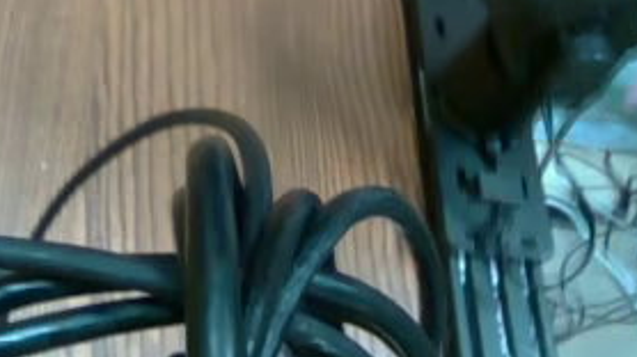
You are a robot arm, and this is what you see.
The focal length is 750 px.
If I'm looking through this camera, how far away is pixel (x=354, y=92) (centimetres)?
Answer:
48.2 centimeters.
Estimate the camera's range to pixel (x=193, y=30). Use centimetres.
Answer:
45.9 centimeters.
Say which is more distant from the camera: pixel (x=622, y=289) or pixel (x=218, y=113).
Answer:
Pixel (x=622, y=289).
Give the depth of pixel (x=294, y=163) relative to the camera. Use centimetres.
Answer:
44.5 centimeters.
